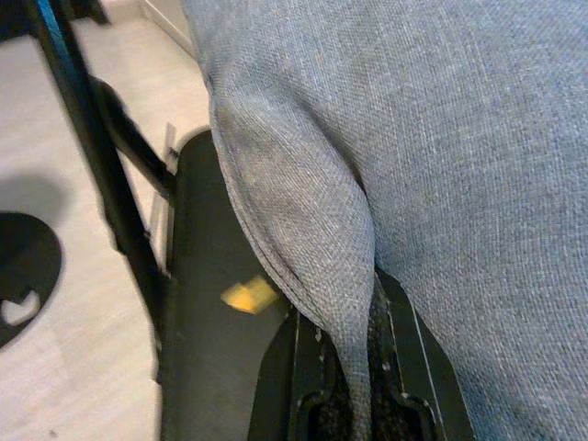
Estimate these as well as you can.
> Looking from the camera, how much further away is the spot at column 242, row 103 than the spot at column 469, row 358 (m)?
0.024
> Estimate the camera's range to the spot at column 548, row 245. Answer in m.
0.083
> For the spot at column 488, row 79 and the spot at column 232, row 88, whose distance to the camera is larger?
spot at column 232, row 88
